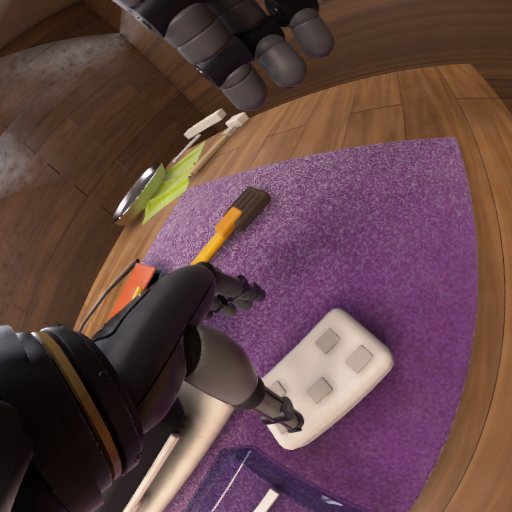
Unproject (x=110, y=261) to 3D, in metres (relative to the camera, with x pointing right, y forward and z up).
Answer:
(-0.704, 0.997, -0.027)

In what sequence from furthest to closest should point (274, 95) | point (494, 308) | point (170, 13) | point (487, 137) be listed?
point (274, 95) → point (487, 137) → point (494, 308) → point (170, 13)

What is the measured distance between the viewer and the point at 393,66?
0.909 metres

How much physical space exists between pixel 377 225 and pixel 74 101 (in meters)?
1.962

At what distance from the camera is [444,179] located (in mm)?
234

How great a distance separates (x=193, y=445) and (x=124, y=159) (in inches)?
70.27

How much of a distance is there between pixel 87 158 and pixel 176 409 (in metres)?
1.710

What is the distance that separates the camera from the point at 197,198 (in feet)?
2.149

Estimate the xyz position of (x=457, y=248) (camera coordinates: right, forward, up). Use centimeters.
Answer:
(21.7, 19.0, 0.8)

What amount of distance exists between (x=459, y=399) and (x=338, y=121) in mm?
564

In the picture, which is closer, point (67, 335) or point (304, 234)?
point (67, 335)

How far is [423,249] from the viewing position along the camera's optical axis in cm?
21.7

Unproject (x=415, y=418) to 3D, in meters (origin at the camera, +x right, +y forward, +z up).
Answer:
(0.140, 0.139, -0.143)

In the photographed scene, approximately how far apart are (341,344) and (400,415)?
0.093 metres

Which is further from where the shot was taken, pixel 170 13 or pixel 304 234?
pixel 304 234

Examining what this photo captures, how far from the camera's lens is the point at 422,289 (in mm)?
198

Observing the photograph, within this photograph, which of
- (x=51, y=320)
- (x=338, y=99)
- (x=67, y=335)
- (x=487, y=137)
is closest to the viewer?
(x=67, y=335)

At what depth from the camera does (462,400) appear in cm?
12.7

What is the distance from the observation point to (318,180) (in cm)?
38.3

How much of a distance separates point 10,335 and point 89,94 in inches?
78.75

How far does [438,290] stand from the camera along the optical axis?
0.186 meters

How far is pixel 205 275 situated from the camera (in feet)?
0.417

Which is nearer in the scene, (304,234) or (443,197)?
(443,197)
